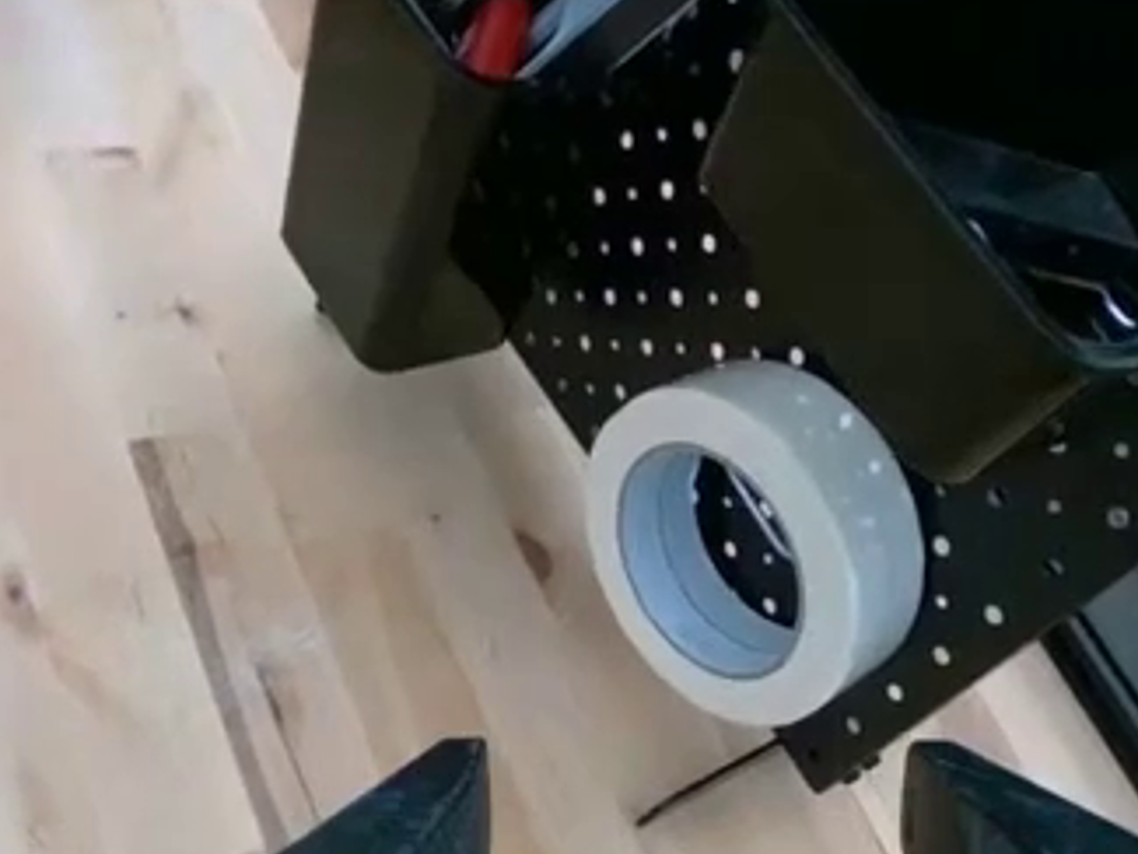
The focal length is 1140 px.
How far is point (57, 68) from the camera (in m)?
0.51
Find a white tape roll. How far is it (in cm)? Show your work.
Position in the image: (754, 414)
Endpoints: (677, 382), (833, 695)
Apparent size = √((833 − 677)² + (695 − 382)²) = 350 px
True size ≈ 10.9 cm
Depth = focal length × true size ÷ apparent size = 1140 × 10.9 ÷ 350 = 35.5 cm
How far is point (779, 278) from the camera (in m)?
0.21
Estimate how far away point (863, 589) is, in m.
0.33
